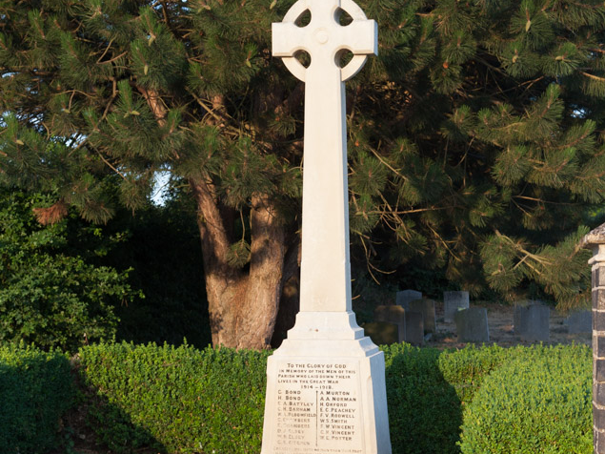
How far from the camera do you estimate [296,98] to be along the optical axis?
30.4 feet

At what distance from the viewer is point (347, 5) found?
6.19 meters

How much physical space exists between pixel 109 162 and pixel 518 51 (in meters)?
4.13

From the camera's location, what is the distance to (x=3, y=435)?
686 centimetres

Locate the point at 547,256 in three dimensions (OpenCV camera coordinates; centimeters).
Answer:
(257, 30, 878)

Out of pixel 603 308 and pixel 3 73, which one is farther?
pixel 3 73

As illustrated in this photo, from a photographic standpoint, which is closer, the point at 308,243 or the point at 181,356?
the point at 308,243

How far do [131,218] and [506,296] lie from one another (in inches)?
182

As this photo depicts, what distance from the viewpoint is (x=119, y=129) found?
7203 mm

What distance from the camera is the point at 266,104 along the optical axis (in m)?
9.36

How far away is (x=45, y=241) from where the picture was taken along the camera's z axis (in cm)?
834

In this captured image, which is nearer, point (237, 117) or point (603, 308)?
point (603, 308)

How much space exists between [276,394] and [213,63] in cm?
310

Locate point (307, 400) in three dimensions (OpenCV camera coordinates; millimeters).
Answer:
(33, 1197, 5802)

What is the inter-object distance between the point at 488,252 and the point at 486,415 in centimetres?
459

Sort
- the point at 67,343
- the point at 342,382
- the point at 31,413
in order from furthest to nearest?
the point at 67,343, the point at 31,413, the point at 342,382

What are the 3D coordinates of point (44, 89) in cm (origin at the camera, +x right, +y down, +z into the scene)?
(-271, -144, 905)

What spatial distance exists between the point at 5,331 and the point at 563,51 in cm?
584

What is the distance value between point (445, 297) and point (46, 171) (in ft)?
45.7

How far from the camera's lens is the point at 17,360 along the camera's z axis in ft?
23.4

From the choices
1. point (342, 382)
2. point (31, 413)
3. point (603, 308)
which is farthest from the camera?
point (31, 413)

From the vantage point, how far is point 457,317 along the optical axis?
16.0m

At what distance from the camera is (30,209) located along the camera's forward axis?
865 cm
